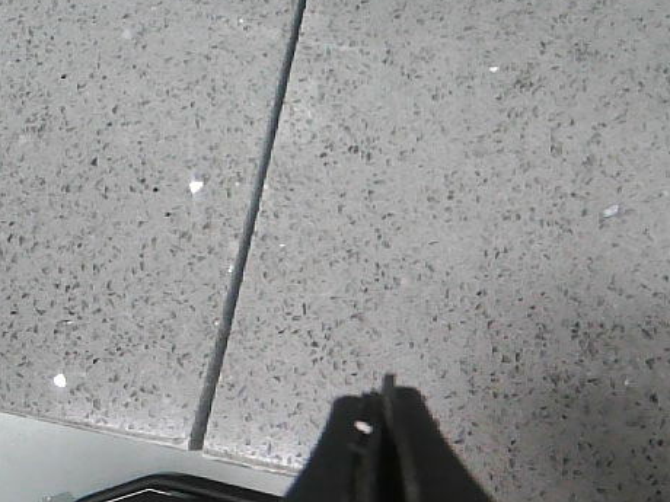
sensor-to-surface at (2,335) distance	252 mm
sensor-to-surface at (267,347) distance	238 mm
sensor-to-surface at (149,312) distance	247 mm
sensor-to-surface at (181,300) distance	246 mm
sensor-to-surface at (289,290) distance	242 mm
sensor-to-surface at (635,162) distance	236 mm
estimated depth of the surface at (497,496)	216 mm
true distance the surface at (289,290) to the surface at (497,496)	93 mm
